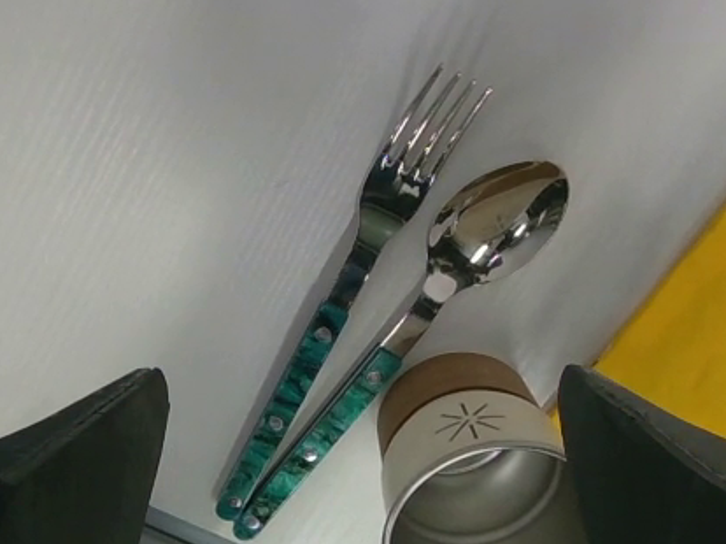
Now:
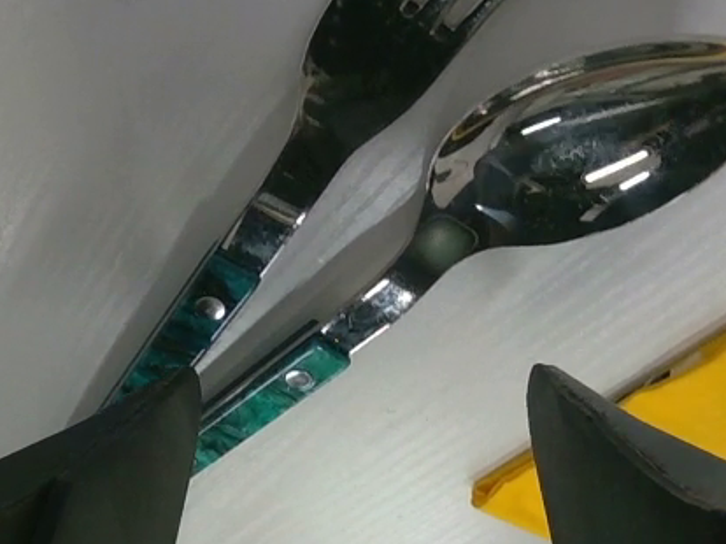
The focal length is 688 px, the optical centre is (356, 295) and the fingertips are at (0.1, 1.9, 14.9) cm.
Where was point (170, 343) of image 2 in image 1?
[302, 361]
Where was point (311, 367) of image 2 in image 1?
[380, 369]
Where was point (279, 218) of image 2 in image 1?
[355, 276]
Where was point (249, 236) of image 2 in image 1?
[340, 288]
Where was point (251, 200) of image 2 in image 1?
[340, 270]
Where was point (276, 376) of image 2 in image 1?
[360, 377]
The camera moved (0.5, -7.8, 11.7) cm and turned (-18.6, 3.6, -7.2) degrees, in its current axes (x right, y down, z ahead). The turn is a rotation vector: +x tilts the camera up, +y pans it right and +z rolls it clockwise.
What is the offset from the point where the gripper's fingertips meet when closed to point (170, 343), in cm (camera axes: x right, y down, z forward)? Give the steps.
Match in image 1: (302, 361)
Lens distortion: small
Corrected for the turn = (302, 361) rotated by (18.6, -3.6, 7.2) degrees = (262, 124)
Disparity in y = 124 - 343 = -219 px
Pixels from centre = 124 - 295 = -171 px
Depth = (focal length * move down - pixels from centre * move ahead) / disparity = (688 * (-7.8) - (-171) * 11.7) / (-219) = (-5366.4 - (-2000.7)) / (-219) = -3365.7 / (-219) = 15.4 cm
Right of the camera = (x - centre x) * depth / focal length = (170 - 356) * 15.4 / 688 = -4.2 cm
Down from the camera = (y - centre y) * depth / focal length = (343 - 295) * 15.4 / 688 = 1.1 cm
Offset = (right, down, depth) - fingertips = (-4.2, 1.1, 15.4) - (0.1, 1.9, 14.9) = (-4.3, -0.8, 0.5) cm
Would the fingertips close on that exact spot? maybe
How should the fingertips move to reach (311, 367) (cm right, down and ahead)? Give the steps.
Match in image 1: (380, 369)
Lens distortion: small
Corrected for the turn = (380, 369) rotated by (18.6, -3.6, 7.2) degrees = (341, 143)
Disparity in y = 143 - 367 = -224 px
Pixels from centre = 143 - 295 = -152 px
Depth = (focal length * move down - pixels from centre * move ahead) / disparity = (688 * (-7.8) - (-152) * 11.7) / (-224) = (-5366.4 - (-1778.4)) / (-224) = -3588 / (-224) = 16.0 cm
Right of the camera = (x - centre x) * depth / focal length = (311 - 356) * 16.0 / 688 = -1.0 cm
Down from the camera = (y - centre y) * depth / focal length = (367 - 295) * 16.0 / 688 = 1.7 cm
Offset = (right, down, depth) - fingertips = (-1.0, 1.7, 16.0) - (0.1, 1.9, 14.9) = (-1.1, -0.2, 1.1) cm
Would the fingertips close on that exact spot? maybe
